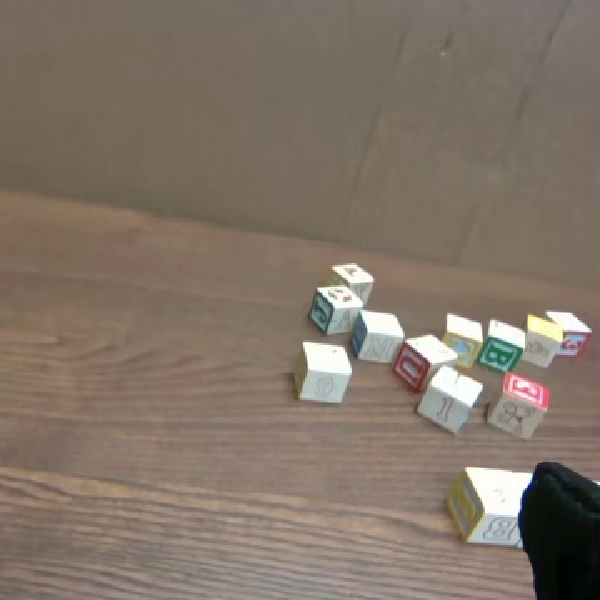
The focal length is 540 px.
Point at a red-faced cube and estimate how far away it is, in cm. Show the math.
Position in the image: (425, 352)
Edges: (402, 378), (439, 342)
Size in pixels = sqrt((439 - 402)^2 + (378 - 342)^2) = 52 px
Physical size: about 3.9 cm
Distance from the camera = focal length * physical size / size in pixels = 540 * 3.9 / 52 = 40.5 cm
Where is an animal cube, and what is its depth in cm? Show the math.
Position in the image: (322, 374)
Edges: (320, 400), (326, 345)
Size in pixels = sqrt((326 - 320)^2 + (400 - 345)^2) = 55 px
Physical size: about 3.8 cm
Distance from the camera = focal length * physical size / size in pixels = 540 * 3.8 / 55 = 37.3 cm
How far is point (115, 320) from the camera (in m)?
0.418
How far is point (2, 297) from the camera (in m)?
0.417
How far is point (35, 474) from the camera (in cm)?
28.4
